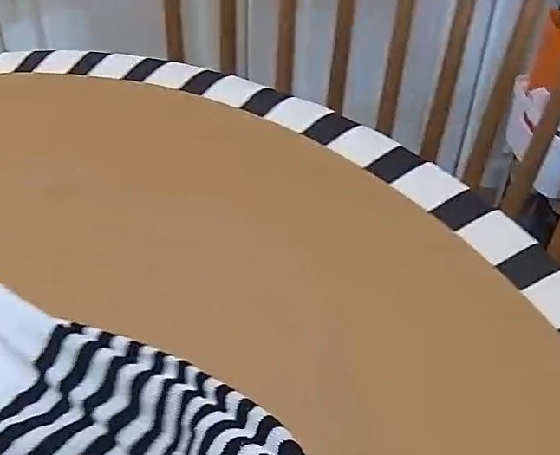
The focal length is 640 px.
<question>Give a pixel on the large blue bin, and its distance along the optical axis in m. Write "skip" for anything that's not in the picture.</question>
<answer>skip</answer>
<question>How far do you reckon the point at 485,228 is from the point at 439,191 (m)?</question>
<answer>Approximately 0.032 metres.</answer>
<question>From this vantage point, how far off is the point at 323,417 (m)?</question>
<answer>Depth: 0.229 metres.</answer>
